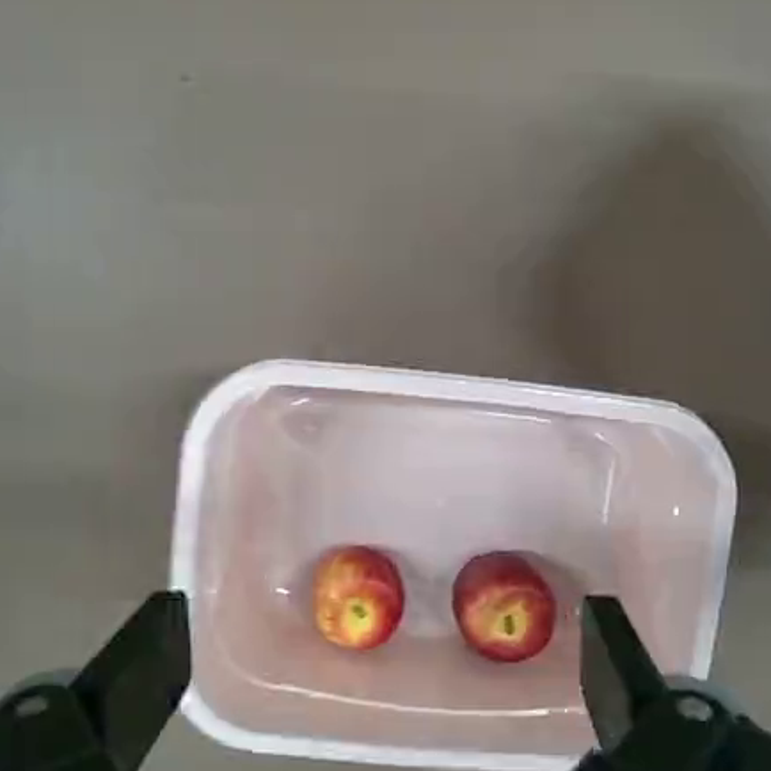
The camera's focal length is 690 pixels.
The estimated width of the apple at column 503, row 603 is 7.3 centimeters.
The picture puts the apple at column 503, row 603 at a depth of 48.6 centimeters.
